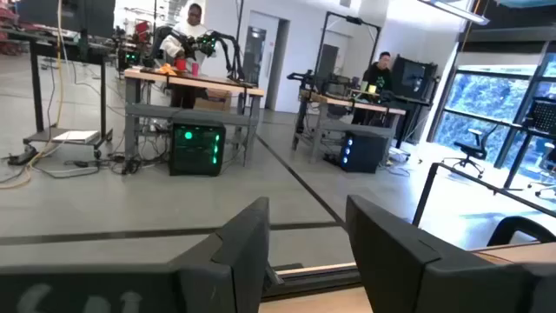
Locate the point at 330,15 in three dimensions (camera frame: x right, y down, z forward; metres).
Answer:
(0.628, -1.815, 3.526)

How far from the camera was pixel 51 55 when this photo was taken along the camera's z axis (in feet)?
7.009

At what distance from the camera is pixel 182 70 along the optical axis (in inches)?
99.96

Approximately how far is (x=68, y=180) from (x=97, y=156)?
1.193 feet

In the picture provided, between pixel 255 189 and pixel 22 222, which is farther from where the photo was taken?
pixel 255 189

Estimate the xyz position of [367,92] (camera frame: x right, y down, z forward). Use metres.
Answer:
(1.071, -0.821, 3.451)

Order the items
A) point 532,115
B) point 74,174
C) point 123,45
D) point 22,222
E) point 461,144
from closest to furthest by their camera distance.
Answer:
point 22,222 → point 74,174 → point 123,45 → point 532,115 → point 461,144

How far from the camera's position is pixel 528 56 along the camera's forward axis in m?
4.207

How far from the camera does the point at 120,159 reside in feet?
8.024

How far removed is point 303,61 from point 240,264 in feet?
18.449

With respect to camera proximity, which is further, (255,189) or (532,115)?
(532,115)

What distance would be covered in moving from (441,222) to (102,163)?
298.6 centimetres

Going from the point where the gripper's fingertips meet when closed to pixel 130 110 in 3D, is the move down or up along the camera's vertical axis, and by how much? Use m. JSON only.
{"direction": "up", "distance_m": 0.415}

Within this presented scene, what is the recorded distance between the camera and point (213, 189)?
2.307 metres

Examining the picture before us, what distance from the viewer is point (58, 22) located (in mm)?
2047

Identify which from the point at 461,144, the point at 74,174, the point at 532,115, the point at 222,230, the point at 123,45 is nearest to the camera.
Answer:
the point at 222,230

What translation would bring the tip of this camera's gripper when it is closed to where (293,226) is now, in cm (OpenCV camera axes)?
(7.8, 45.3, 187.7)

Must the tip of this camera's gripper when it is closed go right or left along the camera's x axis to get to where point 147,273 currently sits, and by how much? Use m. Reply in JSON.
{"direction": "left", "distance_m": 0.027}

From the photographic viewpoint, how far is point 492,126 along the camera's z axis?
446.6 centimetres

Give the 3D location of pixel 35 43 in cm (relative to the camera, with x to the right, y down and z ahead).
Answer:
(-187.3, -88.8, 212.7)

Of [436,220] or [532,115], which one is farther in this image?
[532,115]

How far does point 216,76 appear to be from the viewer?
116.25 inches

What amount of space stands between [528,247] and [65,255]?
5.936 ft

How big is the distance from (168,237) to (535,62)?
542.9 cm

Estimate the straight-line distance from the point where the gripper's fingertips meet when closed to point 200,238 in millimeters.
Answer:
1735

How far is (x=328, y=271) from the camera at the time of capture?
360mm

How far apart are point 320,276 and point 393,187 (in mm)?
3033
